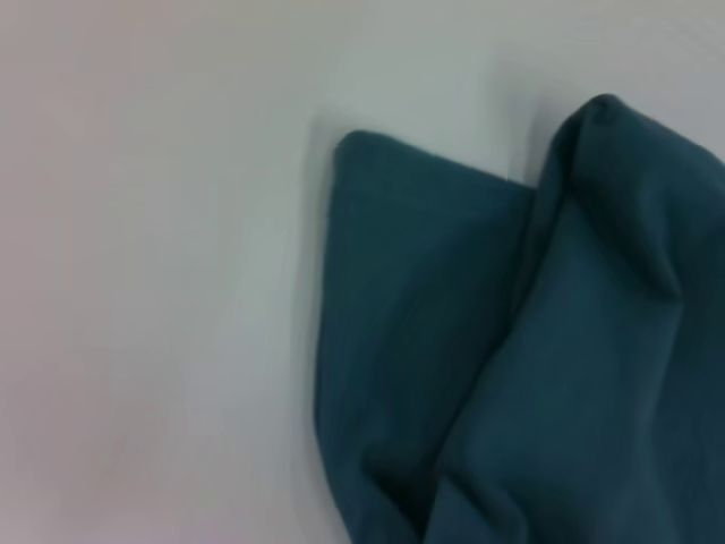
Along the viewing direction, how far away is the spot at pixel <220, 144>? 0.223 meters.
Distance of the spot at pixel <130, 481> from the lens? 0.185 meters.
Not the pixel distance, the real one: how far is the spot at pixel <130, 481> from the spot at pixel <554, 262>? 0.159 meters.
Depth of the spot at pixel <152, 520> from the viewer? 0.184 meters.
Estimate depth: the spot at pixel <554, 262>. 0.251 meters.
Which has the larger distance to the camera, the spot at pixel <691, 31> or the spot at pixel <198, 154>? The spot at pixel <691, 31>.
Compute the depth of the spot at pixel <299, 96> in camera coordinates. 0.240 meters.
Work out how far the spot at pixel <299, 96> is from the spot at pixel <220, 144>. 0.036 meters.
